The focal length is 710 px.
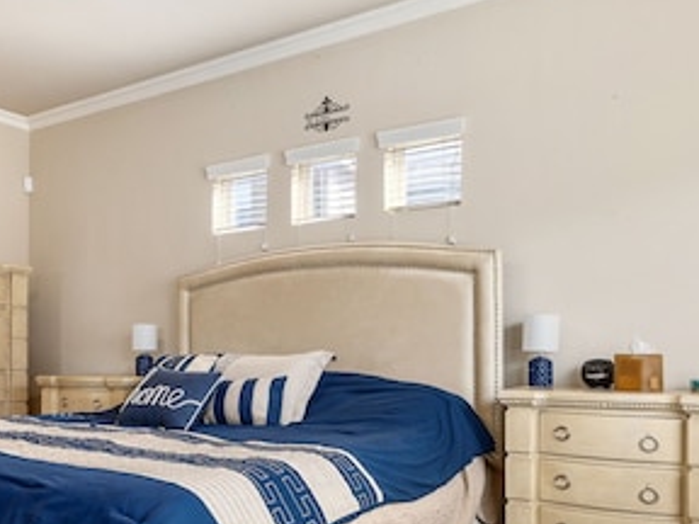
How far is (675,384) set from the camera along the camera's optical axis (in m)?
3.07

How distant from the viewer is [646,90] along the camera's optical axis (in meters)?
3.28

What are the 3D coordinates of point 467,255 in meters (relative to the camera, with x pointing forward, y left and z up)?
(3.43, -0.56, 0.01)

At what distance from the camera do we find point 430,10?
3.87m

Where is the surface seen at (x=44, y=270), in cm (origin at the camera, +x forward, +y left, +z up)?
(545, 238, -8)

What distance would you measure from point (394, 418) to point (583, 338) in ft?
3.32

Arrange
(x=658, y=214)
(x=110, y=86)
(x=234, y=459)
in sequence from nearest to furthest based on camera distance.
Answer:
(x=234, y=459) → (x=658, y=214) → (x=110, y=86)

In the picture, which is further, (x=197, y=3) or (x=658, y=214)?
(x=197, y=3)

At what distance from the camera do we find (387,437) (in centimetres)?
264

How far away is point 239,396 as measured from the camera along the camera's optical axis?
315 cm

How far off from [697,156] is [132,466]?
103 inches

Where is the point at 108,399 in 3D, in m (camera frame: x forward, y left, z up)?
(4.39, 1.54, -0.88)

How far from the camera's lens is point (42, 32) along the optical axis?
13.7 feet

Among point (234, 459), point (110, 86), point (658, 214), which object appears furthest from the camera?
point (110, 86)

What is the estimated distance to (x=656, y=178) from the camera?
3.21 m

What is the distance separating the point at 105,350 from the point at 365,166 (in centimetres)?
243

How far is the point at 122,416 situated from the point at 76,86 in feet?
9.09

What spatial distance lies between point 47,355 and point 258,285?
2324mm

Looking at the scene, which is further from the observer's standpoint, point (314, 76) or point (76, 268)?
point (76, 268)

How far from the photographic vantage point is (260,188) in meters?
4.41

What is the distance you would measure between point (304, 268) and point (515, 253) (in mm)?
1153

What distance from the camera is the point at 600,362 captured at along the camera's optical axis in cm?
310

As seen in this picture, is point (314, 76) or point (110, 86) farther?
point (110, 86)
